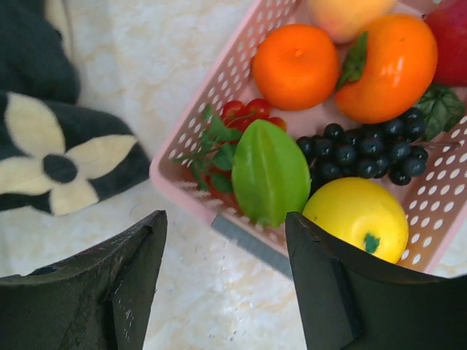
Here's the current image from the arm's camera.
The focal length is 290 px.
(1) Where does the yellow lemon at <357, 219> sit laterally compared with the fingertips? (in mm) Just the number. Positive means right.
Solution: +93
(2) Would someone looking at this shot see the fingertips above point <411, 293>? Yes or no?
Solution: Yes.
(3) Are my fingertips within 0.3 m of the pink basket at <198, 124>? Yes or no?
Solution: Yes.
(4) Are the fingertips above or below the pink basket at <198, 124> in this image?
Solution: Below.
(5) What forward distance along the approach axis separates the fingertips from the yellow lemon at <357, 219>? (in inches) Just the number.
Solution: 1.1
